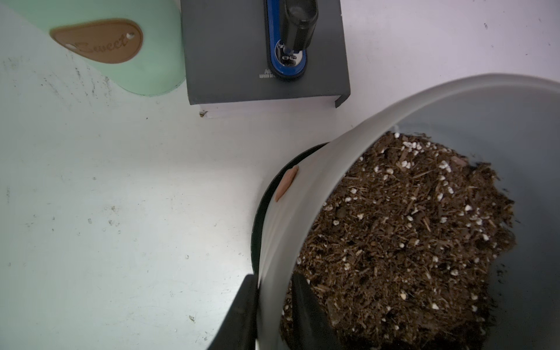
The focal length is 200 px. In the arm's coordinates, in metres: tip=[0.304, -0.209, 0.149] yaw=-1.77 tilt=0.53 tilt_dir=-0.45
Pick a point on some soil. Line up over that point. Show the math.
Soil: at (409, 235)
Spot straight below the gripper: (277, 283)
Error right in the image ≈ 0.099 m
Error up in the image ≈ 0.010 m
Image right, in the arm's axes = (cos(yaw), sin(yaw)) = (cos(-1.77), sin(-1.77)) = (-0.198, -0.980)
Image up, in the arm's axes = (-sin(yaw), cos(yaw)) = (0.980, -0.198)
Move = error right × image right + error up × image up = 0.099 × (-0.198, -0.980) + 0.010 × (0.980, -0.198) = (-0.010, -0.099) m
Target = tip + move = (0.304, -0.209) + (-0.010, -0.099) = (0.294, -0.308) m
Distance to move = √((-0.010)² + (-0.099)²) = 0.100 m
Lined up already (within 0.02 m)? 0.100 ≥ 0.02, so no
